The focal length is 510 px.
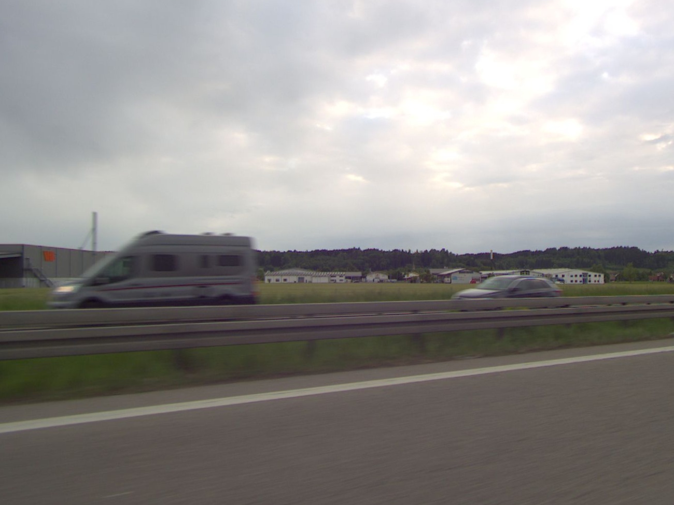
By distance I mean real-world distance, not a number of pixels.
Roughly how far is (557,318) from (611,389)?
4118mm

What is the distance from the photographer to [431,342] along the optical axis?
28.9 feet

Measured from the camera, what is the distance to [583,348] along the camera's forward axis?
30.2 feet

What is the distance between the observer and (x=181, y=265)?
1631 centimetres

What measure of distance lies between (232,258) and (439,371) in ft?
35.5

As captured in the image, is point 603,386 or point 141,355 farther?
point 141,355

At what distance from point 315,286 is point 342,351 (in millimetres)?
10094

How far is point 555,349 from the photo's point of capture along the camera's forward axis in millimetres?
8954

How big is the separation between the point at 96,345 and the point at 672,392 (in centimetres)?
692

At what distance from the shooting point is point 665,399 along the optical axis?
553 cm

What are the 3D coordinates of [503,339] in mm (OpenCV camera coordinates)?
(3076, 1556, 9225)

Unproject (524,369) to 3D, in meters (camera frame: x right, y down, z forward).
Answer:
(2.77, 1.65, 7.30)

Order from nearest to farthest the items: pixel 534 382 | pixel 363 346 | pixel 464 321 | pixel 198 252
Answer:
1. pixel 534 382
2. pixel 363 346
3. pixel 464 321
4. pixel 198 252

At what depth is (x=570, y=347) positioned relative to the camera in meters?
9.22

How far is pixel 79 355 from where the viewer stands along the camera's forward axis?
6.38m

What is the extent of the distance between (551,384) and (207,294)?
12.1 meters

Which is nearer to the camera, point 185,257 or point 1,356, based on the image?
point 1,356

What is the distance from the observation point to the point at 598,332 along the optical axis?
34.1ft

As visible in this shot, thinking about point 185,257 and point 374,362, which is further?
point 185,257

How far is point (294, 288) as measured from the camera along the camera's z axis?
1764 cm

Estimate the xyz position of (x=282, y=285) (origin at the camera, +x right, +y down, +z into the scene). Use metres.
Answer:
(-1.82, 1.07, 17.46)

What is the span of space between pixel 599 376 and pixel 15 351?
723 centimetres

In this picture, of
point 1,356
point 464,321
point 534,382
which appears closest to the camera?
point 1,356
